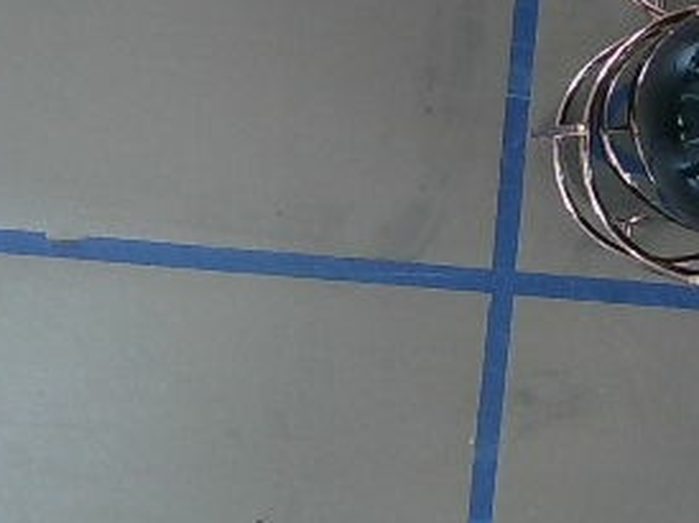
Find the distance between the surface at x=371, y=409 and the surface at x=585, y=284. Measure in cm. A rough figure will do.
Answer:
About 10 centimetres, straight-line.
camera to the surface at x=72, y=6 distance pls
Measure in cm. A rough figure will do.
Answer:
Estimated at 49 centimetres.
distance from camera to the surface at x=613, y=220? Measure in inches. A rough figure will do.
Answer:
Roughly 19 inches.
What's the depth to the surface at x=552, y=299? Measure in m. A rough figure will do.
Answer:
Close to 0.49 metres.
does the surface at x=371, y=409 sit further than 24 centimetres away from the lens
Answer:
Yes.
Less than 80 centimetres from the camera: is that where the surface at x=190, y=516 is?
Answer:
Yes.
